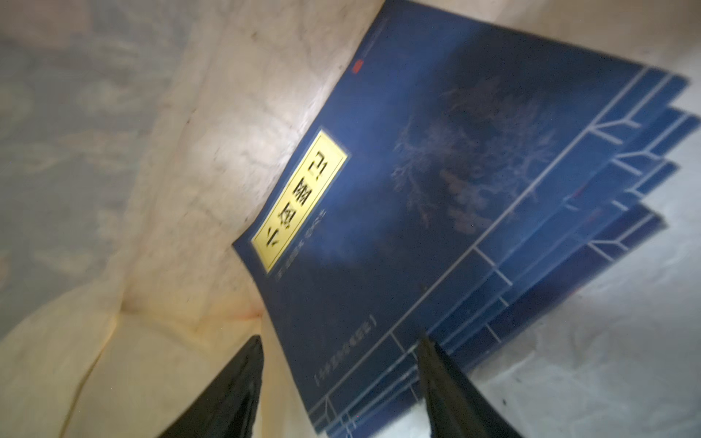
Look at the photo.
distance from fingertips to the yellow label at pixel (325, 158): 0.09 metres
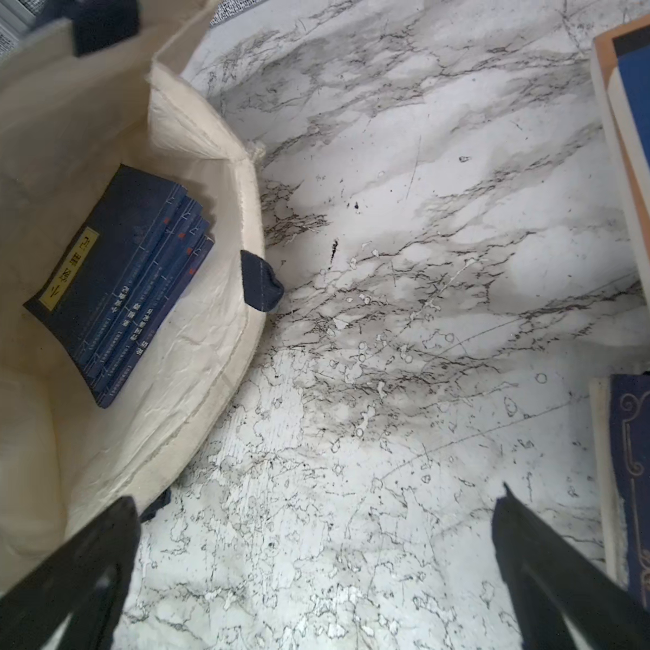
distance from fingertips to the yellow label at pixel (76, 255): 0.41 metres
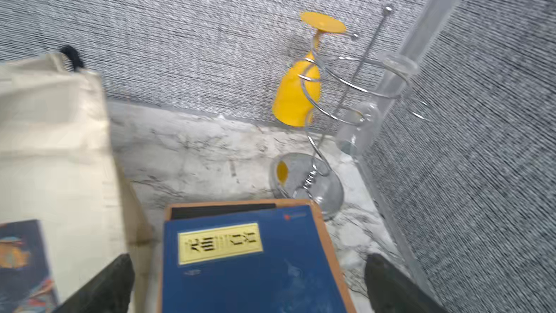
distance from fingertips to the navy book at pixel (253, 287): 0.18 metres
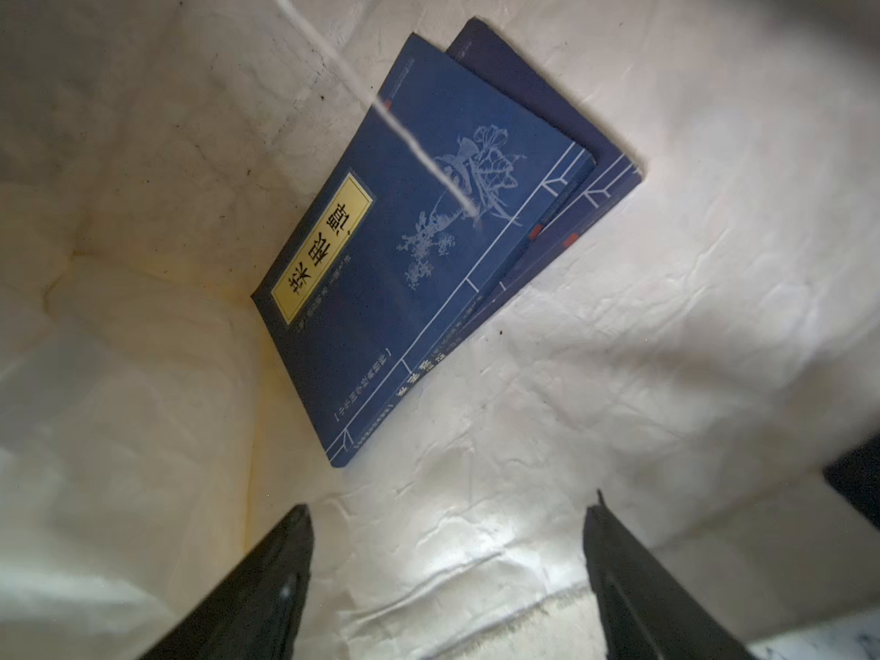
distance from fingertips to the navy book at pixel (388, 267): 0.13 metres
